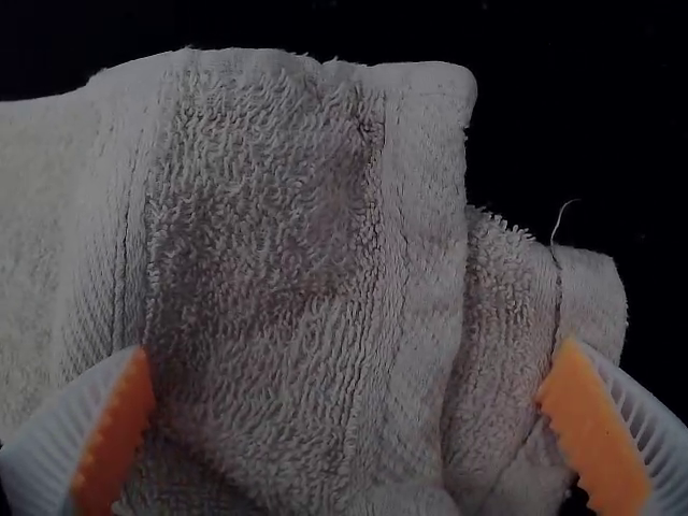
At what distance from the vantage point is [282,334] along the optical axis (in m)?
0.128

